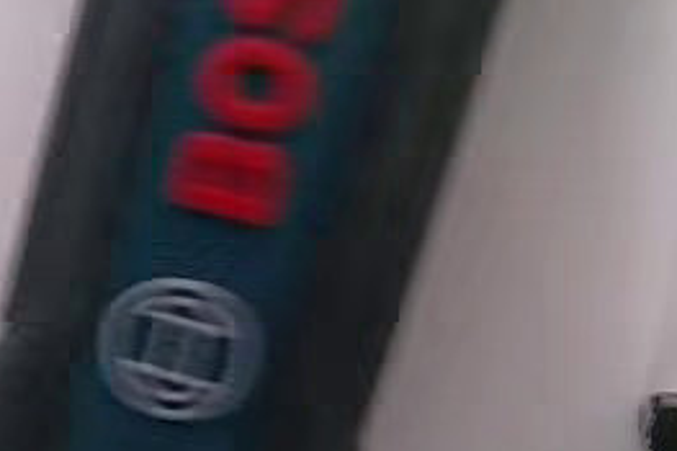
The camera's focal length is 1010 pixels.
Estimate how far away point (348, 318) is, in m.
0.08
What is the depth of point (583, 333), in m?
0.10
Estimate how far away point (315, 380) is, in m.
0.08
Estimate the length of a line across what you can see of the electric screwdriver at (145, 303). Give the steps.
Actual size ≈ 3.1 cm
Edges: (18, 262), (373, 378)
Apparent size = √((373 − 18)² + (378 − 262)²) = 373 px
